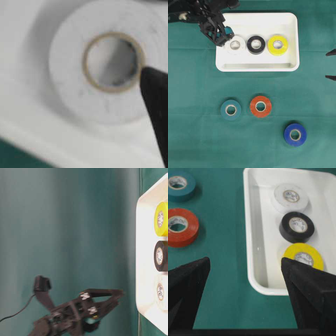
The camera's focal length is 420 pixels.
The camera is separated from the white tape located at <74, 83> by 24.8 cm.
As far as I can tell, the surface at <152, 49> is 24.8 cm from the camera.
The surface at <45, 81> lies at roughly 26.3 cm from the camera.
The real-world distance between the white tape located at <74, 83> and the surface at <45, 81> is approximately 2.4 cm.
In this image, the depth of the surface at <44, 130> is roughly 24.6 cm.
Measured from the camera, the surface at <165, 10> is 26.2 cm away.
